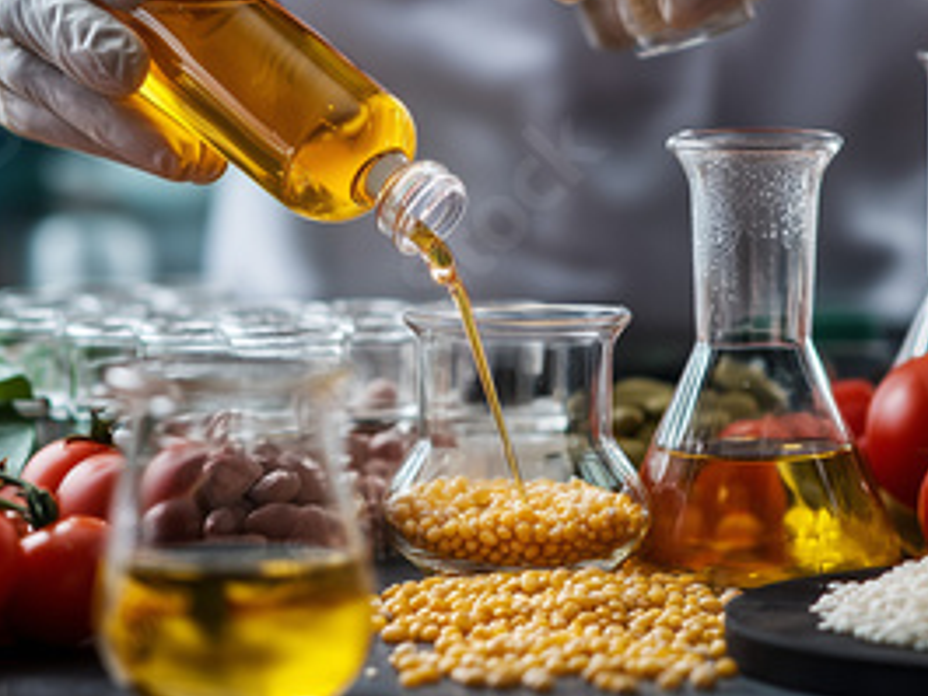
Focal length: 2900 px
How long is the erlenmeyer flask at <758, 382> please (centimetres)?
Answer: 14.9 centimetres
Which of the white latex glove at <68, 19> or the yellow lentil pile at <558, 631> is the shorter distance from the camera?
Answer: The yellow lentil pile
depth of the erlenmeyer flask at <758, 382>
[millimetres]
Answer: 958 millimetres
